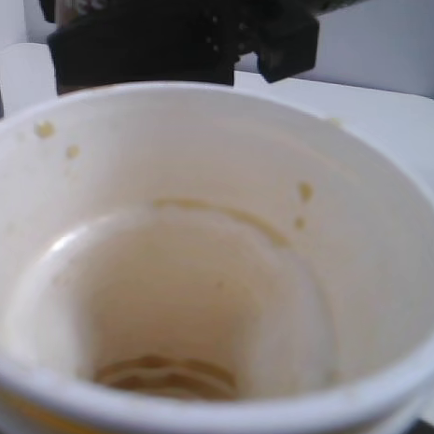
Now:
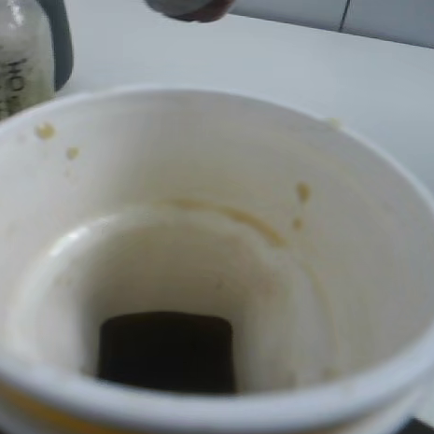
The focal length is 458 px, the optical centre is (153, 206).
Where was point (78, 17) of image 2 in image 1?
[15, 73]
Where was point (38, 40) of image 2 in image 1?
out of view
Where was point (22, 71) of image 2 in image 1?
out of view
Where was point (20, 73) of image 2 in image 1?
out of view
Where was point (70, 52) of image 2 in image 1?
out of view
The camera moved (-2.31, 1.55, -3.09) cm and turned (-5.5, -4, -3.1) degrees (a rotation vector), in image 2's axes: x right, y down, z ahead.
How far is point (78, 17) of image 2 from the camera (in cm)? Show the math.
Same point in image 1: (15, 73)
Lens distortion: small
Corrected for the turn = (15, 73) rotated by (5.5, 4, 3.1) degrees = (54, 20)
Disparity in x = 54 - 78 = -24 px
Pixels from centre = 54 - 153 = -99 px
Depth = (focal length * move right - pixels from centre * move ahead) / disparity = (458 * (-2.31) - (-99) * (-3.09)) / (-24) = (-1057.98 - 305.91) / (-24) = -1363.89 / (-24) = 56.8 cm
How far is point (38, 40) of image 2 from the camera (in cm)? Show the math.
Same point in image 1: out of view, so can't triangulate
Depth by eye ≈ 25.4 cm
